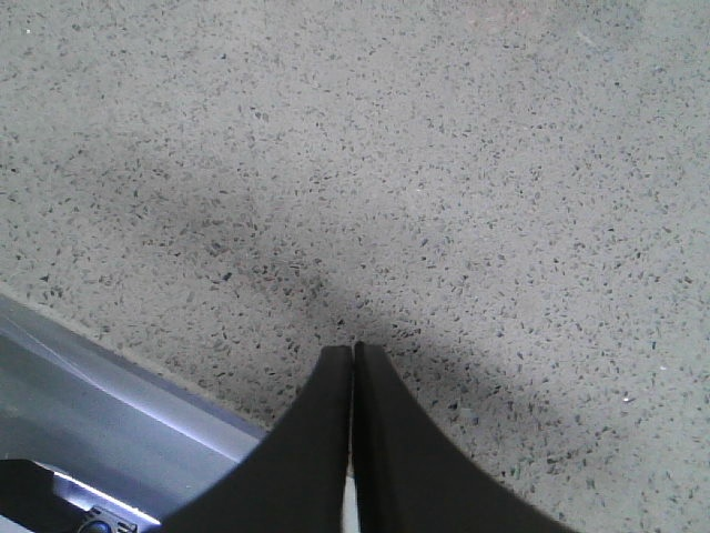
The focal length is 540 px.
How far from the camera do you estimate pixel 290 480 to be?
67 millimetres

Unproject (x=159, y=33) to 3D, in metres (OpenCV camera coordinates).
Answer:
(-0.090, -0.103, 0.258)

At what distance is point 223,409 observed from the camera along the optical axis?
19.2 cm

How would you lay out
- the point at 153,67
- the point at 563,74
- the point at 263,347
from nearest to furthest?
the point at 263,347, the point at 153,67, the point at 563,74

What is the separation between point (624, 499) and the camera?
0.626 feet

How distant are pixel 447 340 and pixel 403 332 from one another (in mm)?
17

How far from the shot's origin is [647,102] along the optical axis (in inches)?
10.80

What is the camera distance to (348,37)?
0.271 meters

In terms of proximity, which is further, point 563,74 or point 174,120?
point 563,74

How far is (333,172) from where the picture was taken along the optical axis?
0.235m

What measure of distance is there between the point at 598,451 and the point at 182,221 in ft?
0.579

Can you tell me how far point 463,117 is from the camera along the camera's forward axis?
0.843ft

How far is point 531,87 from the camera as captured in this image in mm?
270

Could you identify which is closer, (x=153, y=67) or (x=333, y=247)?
(x=333, y=247)

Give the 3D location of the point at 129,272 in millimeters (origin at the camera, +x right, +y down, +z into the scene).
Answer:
(-83, 7, 205)

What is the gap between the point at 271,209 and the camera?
22.3 centimetres

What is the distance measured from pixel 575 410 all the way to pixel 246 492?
6.60 inches

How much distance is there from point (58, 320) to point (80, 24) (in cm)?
14.3

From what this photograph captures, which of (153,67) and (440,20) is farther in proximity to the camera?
(440,20)

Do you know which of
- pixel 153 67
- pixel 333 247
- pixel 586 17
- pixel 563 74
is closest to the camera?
pixel 333 247

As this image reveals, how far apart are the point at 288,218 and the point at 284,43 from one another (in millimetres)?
96

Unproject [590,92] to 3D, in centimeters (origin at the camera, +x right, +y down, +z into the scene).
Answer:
(11.9, -8.0, 27.3)

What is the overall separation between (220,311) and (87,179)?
7.9cm
